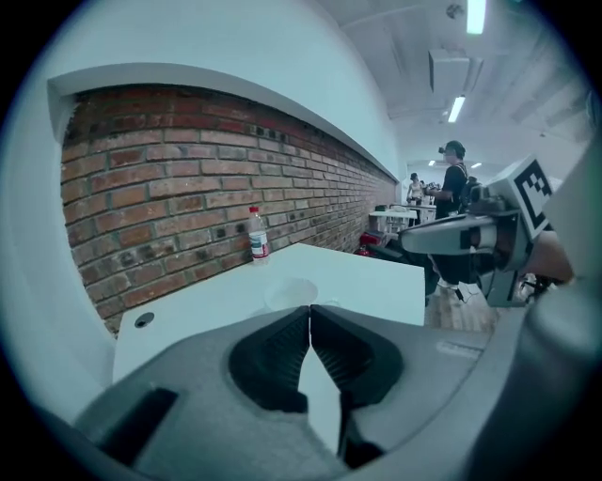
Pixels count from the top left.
Check whether the distance from the camera to the cup near (292, 293) is below 5 inches. -> no
Estimate the camera's range to pixel (295, 140). Report lengths in inches. Just the number. -> 26.5
Is the distance from the camera to pixel (207, 146) smaller than the distance from the camera to pixel (410, 208)? -> yes
Of pixel (214, 182) and pixel (394, 155), which lies nearer to the camera? -> pixel (214, 182)
camera to pixel (392, 265) distance pls
Report lengths in inches. Just the number. -> 17.8
From where this photo was taken, how far away is pixel (213, 169) (inches)? Just the number. -> 16.4
Now find how far pixel (213, 169) is from pixel (207, 146). Report lengths in inches. Just the number. -> 3.4
